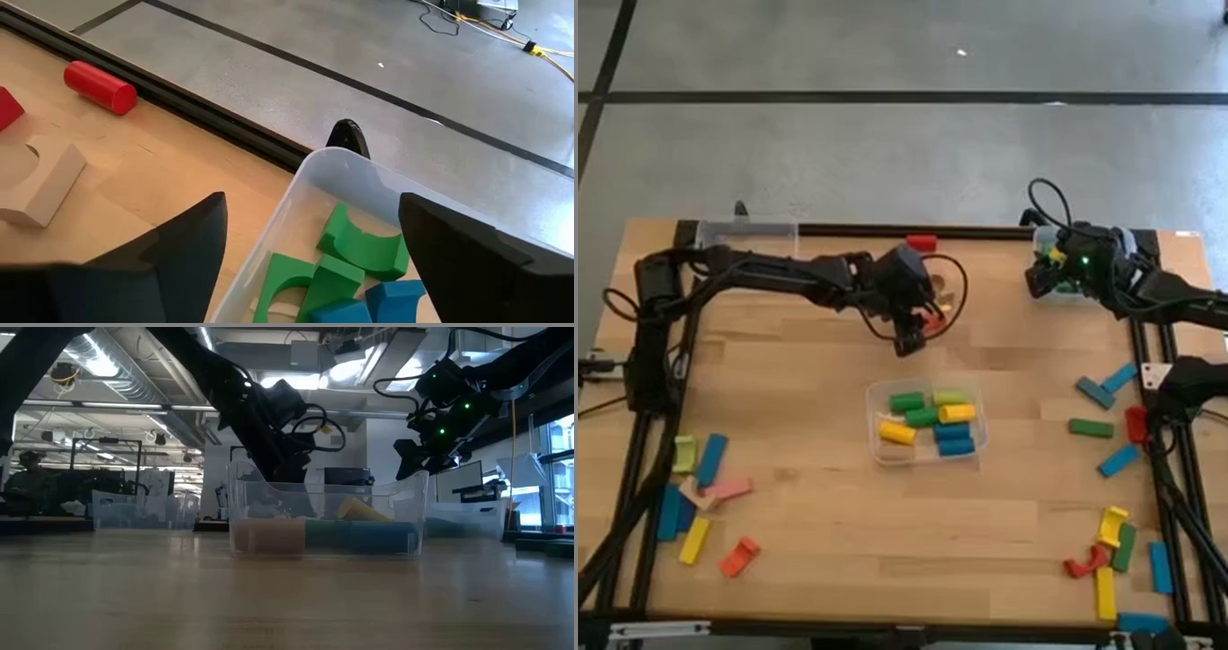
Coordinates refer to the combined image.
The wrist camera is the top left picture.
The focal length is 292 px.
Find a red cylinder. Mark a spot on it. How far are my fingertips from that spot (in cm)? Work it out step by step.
Where the fingertips would meet: at (313, 210), depth ≈ 10.9 cm
Red cylinder: at (99, 87), depth ≈ 26.8 cm
Ahead = object depth - fingertip depth = 26.8 - 10.9 = 15.9 cm
Right of the fingertips ≈ -18.3 cm
Down from the fingertips ≈ -8.6 cm
Straight-line distance = sqrt(ahead^2 + right^2 + down^2) = sqrt(15.9^2 + (-18.3)^2 + (-8.6)^2) = 25.7 cm
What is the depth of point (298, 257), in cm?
22.3
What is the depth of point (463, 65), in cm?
198.4
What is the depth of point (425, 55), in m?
1.986
